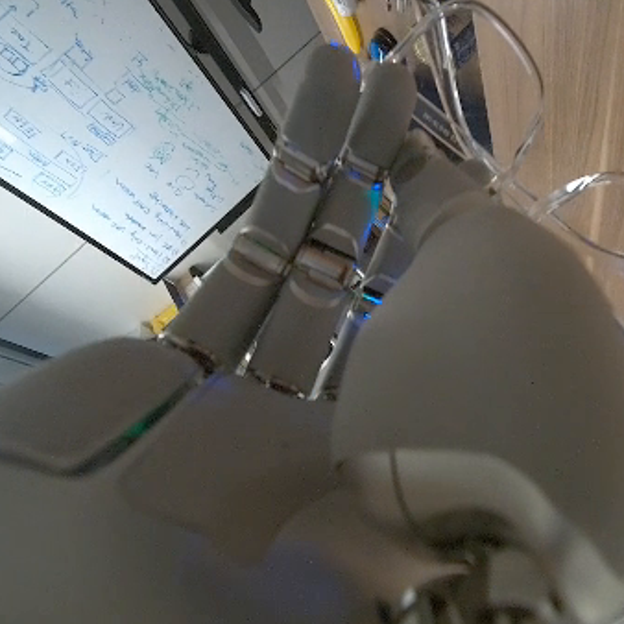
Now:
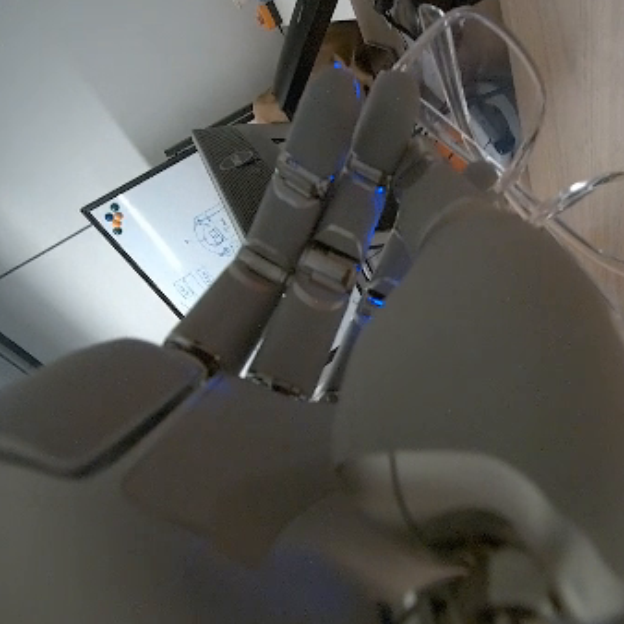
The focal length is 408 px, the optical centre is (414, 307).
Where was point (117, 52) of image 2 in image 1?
out of view
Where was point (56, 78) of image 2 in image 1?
out of view
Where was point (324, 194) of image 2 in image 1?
moved
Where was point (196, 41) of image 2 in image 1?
out of view
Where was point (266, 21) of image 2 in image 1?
out of view
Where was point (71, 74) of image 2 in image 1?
out of view
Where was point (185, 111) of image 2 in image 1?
out of view
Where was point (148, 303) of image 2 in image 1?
out of view
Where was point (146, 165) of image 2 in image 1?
out of view
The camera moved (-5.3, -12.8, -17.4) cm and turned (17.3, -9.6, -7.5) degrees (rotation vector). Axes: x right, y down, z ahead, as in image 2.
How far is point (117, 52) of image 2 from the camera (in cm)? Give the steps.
In image 1: out of view, so can't triangulate
Depth by eye ≈ 163.3 cm
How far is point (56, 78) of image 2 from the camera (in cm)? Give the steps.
In image 1: out of view, so can't triangulate
Depth by eye ≈ 158.4 cm
